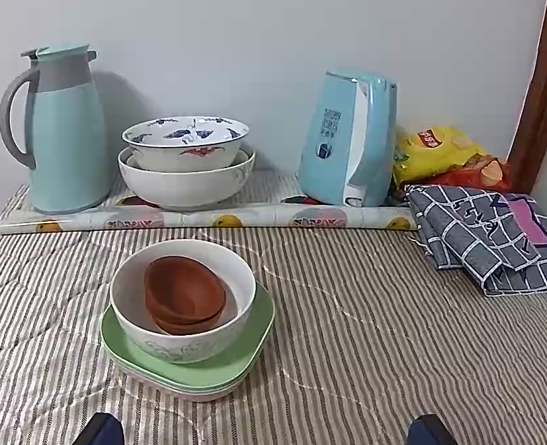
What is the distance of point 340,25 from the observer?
24.32 inches

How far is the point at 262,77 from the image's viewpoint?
64.2 centimetres

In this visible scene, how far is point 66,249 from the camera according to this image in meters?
0.470

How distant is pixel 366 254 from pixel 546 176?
517 mm

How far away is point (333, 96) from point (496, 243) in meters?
0.314

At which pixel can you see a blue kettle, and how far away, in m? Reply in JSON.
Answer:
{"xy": [349, 148], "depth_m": 0.560}

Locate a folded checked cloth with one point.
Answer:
(495, 240)

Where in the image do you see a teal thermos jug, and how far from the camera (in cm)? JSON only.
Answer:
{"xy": [61, 131], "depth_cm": 48.8}

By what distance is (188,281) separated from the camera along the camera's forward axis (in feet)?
1.159

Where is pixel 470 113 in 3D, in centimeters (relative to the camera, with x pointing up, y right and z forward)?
(23.4, 38.6, 72.7)

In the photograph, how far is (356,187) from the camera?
57.7 cm

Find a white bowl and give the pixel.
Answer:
(182,336)

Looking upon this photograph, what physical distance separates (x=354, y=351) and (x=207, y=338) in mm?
163

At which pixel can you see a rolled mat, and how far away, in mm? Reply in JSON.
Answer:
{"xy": [207, 220], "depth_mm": 526}

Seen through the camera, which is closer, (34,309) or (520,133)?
(34,309)

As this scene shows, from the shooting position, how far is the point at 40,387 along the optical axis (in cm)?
29.7

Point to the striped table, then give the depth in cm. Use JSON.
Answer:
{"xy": [339, 379], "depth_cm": 34.5}

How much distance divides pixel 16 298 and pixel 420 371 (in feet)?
1.462

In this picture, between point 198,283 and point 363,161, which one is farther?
point 363,161

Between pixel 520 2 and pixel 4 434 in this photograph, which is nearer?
pixel 4 434

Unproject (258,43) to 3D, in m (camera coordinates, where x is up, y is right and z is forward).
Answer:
(0.292, -0.023, 0.613)

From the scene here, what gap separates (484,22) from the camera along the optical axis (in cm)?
63.3

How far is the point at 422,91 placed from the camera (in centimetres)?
69.4
